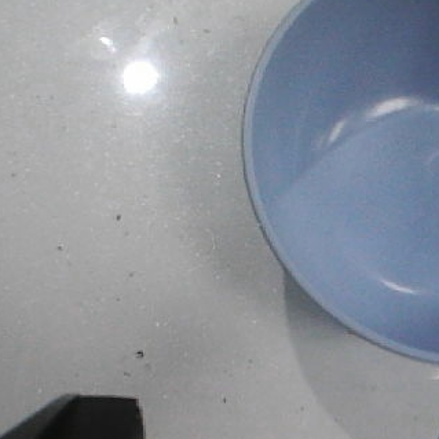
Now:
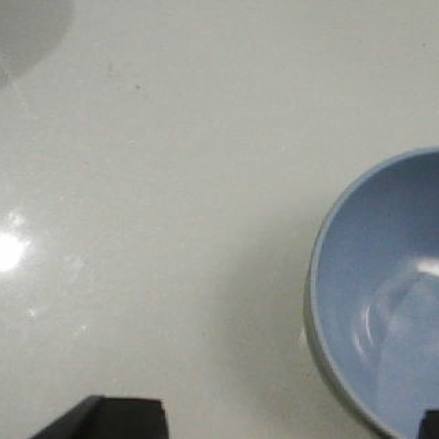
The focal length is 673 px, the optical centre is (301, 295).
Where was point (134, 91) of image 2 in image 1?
out of view
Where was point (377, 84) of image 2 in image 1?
out of view
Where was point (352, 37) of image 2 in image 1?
out of view
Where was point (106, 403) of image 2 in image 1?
on the gripper
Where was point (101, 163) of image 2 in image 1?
out of view
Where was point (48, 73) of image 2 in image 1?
out of view
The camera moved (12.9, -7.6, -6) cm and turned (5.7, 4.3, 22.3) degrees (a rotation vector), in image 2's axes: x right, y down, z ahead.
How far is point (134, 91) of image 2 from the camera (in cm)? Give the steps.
Same point in image 1: out of view, so can't triangulate
Depth ≈ 37.9 cm
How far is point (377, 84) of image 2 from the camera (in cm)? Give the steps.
Same point in image 1: out of view, so can't triangulate
Depth ≈ 38.3 cm
